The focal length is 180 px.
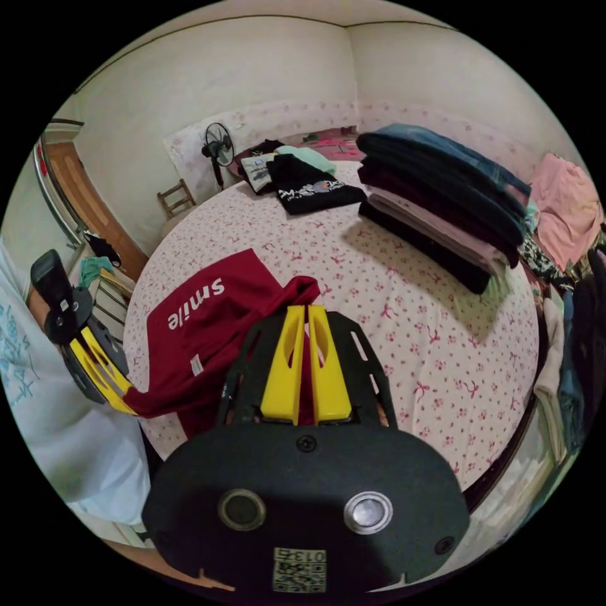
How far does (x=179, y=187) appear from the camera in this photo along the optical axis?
1165 millimetres

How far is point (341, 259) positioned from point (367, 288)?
81 mm

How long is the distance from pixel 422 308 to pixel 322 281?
6.84 inches

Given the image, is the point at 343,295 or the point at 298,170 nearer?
the point at 343,295

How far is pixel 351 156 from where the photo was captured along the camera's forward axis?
3.043 feet

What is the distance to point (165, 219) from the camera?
4.247ft

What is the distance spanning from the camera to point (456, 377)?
0.596 feet

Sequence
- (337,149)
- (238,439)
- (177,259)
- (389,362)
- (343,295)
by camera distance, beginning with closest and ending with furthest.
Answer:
(238,439) → (389,362) → (343,295) → (177,259) → (337,149)

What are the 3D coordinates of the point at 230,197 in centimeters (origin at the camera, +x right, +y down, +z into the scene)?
(-30.3, -44.9, 60.1)

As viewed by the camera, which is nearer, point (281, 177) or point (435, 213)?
point (435, 213)

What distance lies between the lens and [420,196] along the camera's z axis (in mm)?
223

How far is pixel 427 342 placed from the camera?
0.216 metres

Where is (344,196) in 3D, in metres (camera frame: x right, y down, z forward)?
(0.110, -0.307, 0.423)

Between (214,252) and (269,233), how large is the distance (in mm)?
148

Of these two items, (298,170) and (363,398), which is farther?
(298,170)

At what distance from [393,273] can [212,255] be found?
41.0cm

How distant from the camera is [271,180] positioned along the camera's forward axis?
488 mm

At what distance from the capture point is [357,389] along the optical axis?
0.066 metres

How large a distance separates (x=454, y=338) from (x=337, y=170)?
73.3 cm

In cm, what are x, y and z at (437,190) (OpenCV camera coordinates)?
(20.3, -17.9, 18.8)

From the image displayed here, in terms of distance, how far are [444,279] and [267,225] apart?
16.58 inches

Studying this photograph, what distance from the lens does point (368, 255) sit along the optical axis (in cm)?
31.7

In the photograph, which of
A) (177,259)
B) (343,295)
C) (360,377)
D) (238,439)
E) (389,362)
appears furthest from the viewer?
(177,259)
